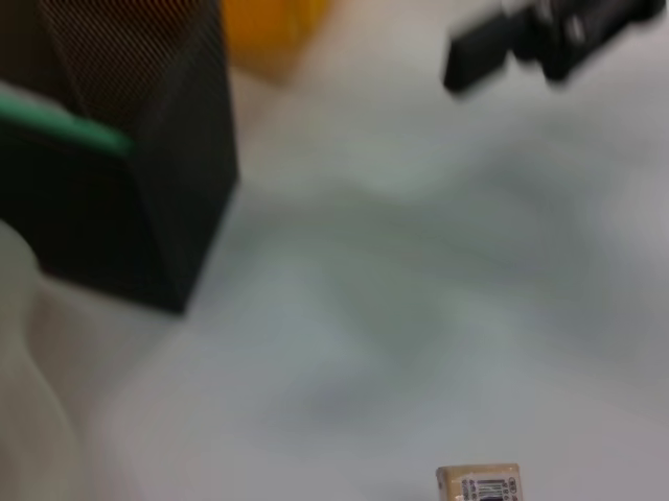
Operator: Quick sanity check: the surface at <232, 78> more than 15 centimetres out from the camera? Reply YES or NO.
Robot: YES
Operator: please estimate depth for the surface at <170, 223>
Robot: From where the picture was taken, the surface at <170, 223> is about 21.4 centimetres away.
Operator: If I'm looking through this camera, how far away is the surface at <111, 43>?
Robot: The estimated depth of the surface at <111, 43> from the camera is 22.5 centimetres.
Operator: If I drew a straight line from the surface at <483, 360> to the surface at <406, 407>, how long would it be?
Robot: The distance from the surface at <483, 360> to the surface at <406, 407> is 3.8 centimetres.
